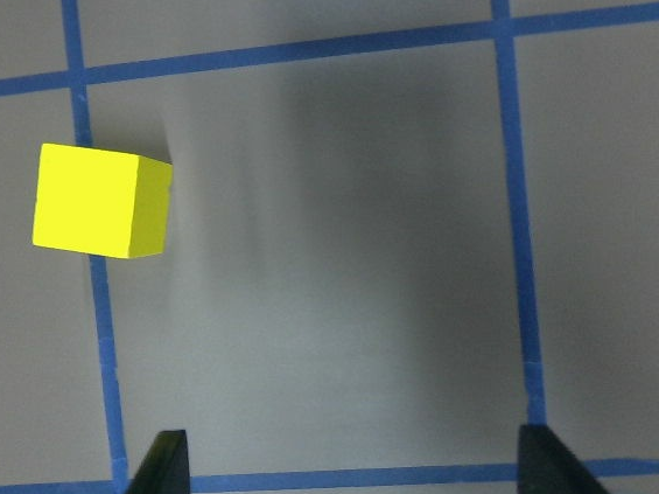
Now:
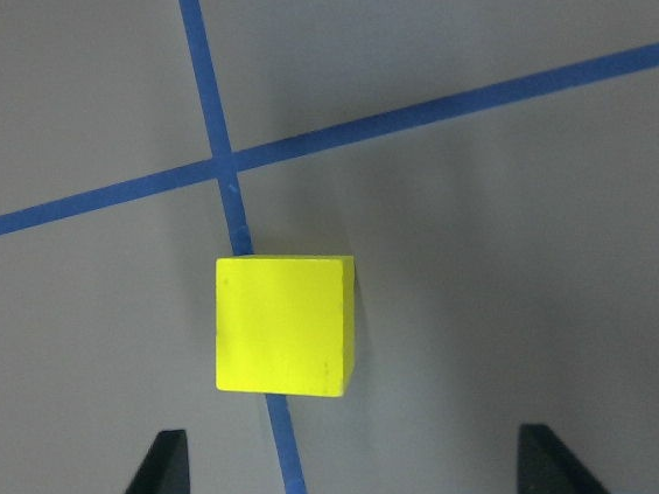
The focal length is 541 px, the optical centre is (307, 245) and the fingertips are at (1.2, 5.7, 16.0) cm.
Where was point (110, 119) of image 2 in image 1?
out of view
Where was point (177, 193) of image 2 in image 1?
[36, 95]
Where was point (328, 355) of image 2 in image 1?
[118, 226]
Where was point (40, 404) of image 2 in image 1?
out of view
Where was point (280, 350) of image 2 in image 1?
[82, 218]
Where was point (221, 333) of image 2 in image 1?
[39, 200]
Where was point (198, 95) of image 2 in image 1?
[62, 16]
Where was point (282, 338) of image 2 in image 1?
[86, 209]
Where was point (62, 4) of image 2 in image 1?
out of view
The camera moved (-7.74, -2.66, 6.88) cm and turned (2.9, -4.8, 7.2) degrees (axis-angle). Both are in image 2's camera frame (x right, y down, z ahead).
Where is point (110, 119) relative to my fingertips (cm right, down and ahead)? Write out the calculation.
Same point in image 1: out of view, so can't triangulate
Depth ≈ 27.0 cm
Right of the camera = (x - centre x) · depth / focal length = (110 - 307) · 27.0 / 541 = -9.8 cm
Down from the camera = (y - centre y) · depth / focal length = (119 - 245) · 27.0 / 541 = -6.3 cm
Offset = (right, down, depth) - fingertips = (-9.8, -6.3, 27.0) - (1.2, 5.7, 16.0) = (-11.0, -12.0, 11.0) cm
Between the fingers? no
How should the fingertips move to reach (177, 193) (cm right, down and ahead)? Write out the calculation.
Same point in image 1: (36, 95)
Lens distortion: small
Corrected for the turn = (36, 95) rotated by (-2.9, 4.8, -7.2) degrees = (79, 160)
Shift in x = 79 - 177 = -98 px
Pixels from centre = 79 - 307 = -228 px
Depth = (focal length · move right - pixels from centre · move ahead) / shift = (541 · (-7.74) - (-228) · 6.88) / (-98) = (-4187.34 - (-1568.64)) / (-98) = -2618.7 / (-98) = 26.7 cm
Right of the camera = (x - centre x) · depth / focal length = (177 - 307) · 26.7 / 541 = -6.4 cm
Down from the camera = (y - centre y) · depth / focal length = (193 - 245) · 26.7 / 541 = -2.6 cm
Offset = (right, down, depth) - fingertips = (-6.4, -2.6, 26.7) - (1.2, 5.7, 16.0) = (-7.6, -8.3, 10.7) cm
Between the fingers? no
